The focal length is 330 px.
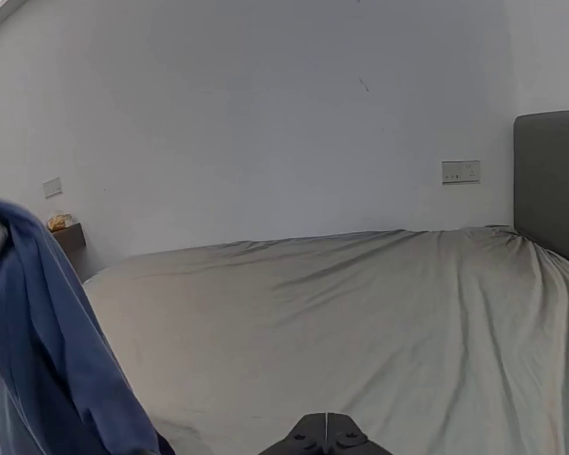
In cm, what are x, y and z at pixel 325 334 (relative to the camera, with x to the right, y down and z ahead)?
(9.0, 23.7, 70.6)

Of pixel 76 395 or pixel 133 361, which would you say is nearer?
pixel 76 395

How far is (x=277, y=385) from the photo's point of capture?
0.56 metres

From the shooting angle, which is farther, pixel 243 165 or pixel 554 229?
pixel 243 165

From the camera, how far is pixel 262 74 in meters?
1.36

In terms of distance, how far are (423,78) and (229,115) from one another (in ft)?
2.76

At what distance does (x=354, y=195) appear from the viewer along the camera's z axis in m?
1.41

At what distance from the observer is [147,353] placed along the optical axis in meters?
0.74

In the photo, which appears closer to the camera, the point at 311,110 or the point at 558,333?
the point at 558,333

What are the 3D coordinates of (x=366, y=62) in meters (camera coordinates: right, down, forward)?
(0.321, -0.705, 1.262)

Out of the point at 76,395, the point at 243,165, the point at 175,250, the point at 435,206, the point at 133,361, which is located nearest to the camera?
the point at 76,395

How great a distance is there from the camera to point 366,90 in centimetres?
129.3

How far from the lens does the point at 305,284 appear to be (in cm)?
99.4

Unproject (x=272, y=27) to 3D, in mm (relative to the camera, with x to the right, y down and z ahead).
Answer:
(-75, -876, 1298)

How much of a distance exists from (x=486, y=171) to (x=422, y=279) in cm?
72.9

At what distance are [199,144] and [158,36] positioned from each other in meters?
0.60

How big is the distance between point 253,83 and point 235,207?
1.846 ft

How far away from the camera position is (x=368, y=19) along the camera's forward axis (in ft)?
3.98

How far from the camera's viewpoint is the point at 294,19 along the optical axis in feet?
4.18

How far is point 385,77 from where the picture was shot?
126.3 cm

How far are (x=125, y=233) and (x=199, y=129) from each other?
0.69 m

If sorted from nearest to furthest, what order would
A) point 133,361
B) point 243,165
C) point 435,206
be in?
point 133,361 → point 435,206 → point 243,165

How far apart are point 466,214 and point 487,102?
0.52 m
